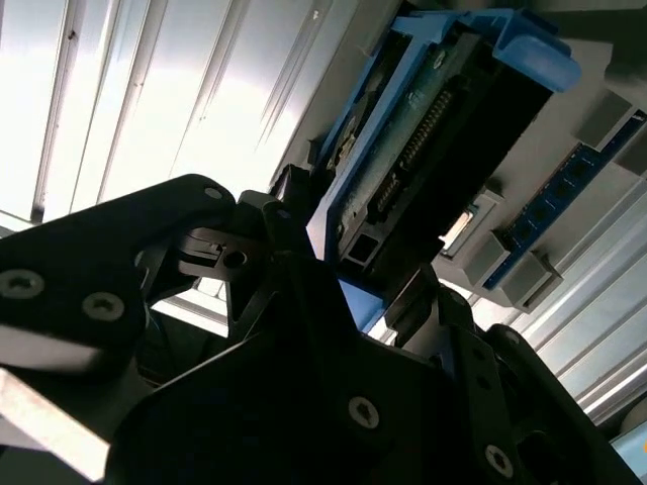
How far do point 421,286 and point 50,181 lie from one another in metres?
0.269

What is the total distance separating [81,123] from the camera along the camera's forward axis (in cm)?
25.3

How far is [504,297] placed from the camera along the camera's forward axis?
0.997 ft

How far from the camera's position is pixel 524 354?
10.7 cm

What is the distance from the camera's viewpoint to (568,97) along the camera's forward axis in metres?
0.231

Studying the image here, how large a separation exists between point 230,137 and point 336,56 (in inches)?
3.22

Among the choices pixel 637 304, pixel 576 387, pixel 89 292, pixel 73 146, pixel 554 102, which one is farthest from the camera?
pixel 576 387

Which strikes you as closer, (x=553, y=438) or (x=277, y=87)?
(x=553, y=438)

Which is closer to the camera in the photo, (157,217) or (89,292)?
(89,292)

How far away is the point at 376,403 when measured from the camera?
6.7 cm

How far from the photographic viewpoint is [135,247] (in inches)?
3.05

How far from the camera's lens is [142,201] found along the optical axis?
0.292 ft

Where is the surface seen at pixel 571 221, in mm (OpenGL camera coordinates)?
(171, 13, -272)

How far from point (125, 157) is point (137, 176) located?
14 mm

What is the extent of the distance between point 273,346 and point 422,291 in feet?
0.196

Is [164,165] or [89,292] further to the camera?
[164,165]

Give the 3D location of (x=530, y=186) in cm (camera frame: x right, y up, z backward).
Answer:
(13.6, 3.5, -25.9)

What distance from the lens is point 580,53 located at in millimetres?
123

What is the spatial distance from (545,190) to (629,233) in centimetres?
8.6

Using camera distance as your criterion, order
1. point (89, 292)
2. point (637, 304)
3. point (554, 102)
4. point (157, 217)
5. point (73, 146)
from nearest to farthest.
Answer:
1. point (89, 292)
2. point (157, 217)
3. point (554, 102)
4. point (73, 146)
5. point (637, 304)

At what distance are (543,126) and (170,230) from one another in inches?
9.29

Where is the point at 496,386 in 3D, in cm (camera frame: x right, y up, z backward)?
(3.7, -3.1, -8.4)

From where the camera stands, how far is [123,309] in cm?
6.4
